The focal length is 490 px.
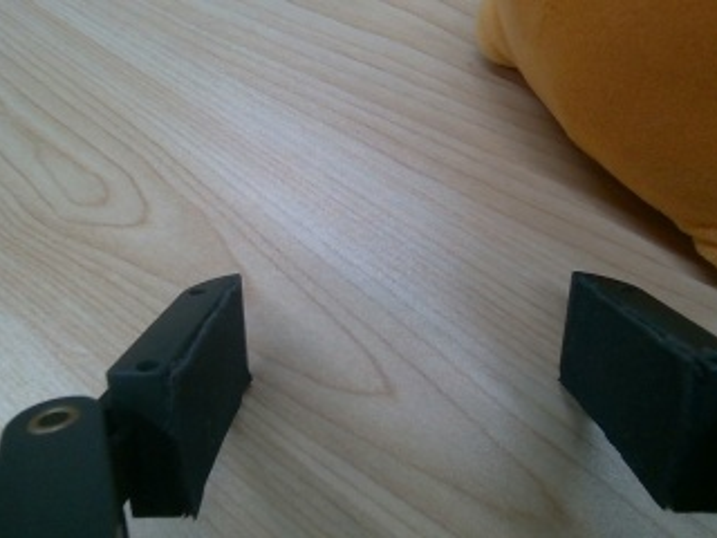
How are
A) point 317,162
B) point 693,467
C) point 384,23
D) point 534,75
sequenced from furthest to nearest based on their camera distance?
1. point 384,23
2. point 317,162
3. point 534,75
4. point 693,467

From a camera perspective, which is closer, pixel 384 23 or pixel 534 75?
pixel 534 75

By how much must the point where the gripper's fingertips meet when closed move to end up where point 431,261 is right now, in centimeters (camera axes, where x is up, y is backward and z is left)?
(0.8, -0.9, -0.8)

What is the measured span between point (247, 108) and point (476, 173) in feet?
0.23

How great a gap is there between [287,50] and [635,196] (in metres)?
0.12

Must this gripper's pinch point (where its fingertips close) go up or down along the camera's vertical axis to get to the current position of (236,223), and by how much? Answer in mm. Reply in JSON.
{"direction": "up", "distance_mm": 18}

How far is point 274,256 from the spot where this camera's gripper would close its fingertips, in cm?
3.4

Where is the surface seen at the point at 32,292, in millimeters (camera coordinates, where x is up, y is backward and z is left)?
(-6, -118, 79)

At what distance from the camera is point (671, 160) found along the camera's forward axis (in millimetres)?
97

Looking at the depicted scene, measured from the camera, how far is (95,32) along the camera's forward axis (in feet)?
0.56

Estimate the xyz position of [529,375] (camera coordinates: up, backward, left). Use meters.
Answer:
(-0.023, -0.106, -0.038)

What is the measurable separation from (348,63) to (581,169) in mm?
80

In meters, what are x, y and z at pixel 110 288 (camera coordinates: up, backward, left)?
(-0.005, -0.119, 0.060)

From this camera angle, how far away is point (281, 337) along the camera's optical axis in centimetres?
11.2

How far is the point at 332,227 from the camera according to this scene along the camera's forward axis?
4.98 inches

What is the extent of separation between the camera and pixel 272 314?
11.4 cm

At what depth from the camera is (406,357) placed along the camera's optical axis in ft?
0.36

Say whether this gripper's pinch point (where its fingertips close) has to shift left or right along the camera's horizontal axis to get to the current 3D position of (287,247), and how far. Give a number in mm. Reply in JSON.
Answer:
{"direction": "left", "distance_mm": 28}

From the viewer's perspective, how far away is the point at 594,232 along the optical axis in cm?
12.5

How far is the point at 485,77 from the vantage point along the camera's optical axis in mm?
155

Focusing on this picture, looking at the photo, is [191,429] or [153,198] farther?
[153,198]

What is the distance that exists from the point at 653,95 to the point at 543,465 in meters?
0.07

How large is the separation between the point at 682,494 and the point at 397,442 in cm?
5.0

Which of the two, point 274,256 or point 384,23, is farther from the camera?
point 384,23

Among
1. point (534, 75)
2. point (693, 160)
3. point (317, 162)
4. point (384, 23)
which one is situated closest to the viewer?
point (693, 160)

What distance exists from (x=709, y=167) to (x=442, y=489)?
0.08 meters

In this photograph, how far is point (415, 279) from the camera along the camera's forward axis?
0.389 feet
